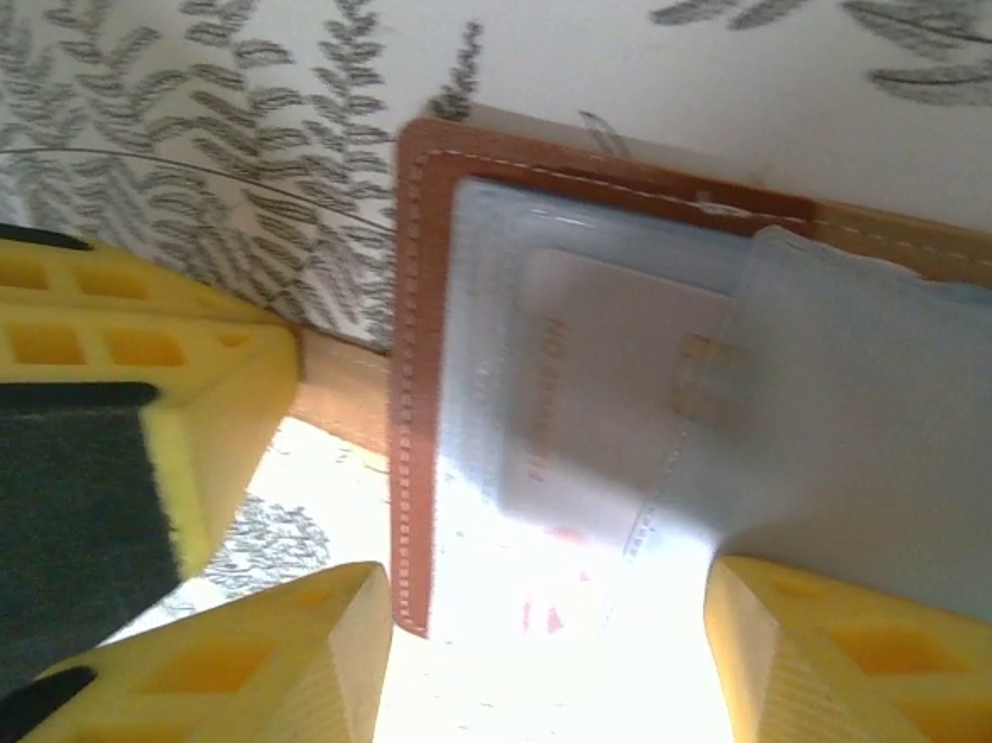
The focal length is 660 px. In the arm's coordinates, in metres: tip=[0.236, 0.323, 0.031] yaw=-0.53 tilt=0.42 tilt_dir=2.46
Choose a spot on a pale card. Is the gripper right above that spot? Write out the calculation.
Pale card: at (594, 389)
Where the gripper would land: (588, 529)
Offset right in the picture ≈ 0.000 m
Offset up in the picture ≈ 0.026 m
Picture right, in the arm's axes = (cos(yaw), sin(yaw)) = (cos(-0.53), sin(-0.53)) = (0.863, -0.506)
Picture up, in the arm's axes = (-sin(yaw), cos(yaw)) = (0.506, 0.863)
Move = offset right * picture right + offset up * picture up = 0.000 * (0.863, -0.506) + 0.026 * (0.506, 0.863) = (0.013, 0.022) m
Target = tip + move = (0.236, 0.323) + (0.013, 0.022) = (0.249, 0.345) m
Length of the move = sqrt(0.013^2 + 0.022^2) = 0.026 m
Lined up (within 0.02 m)? 0.026 >= 0.02, so no
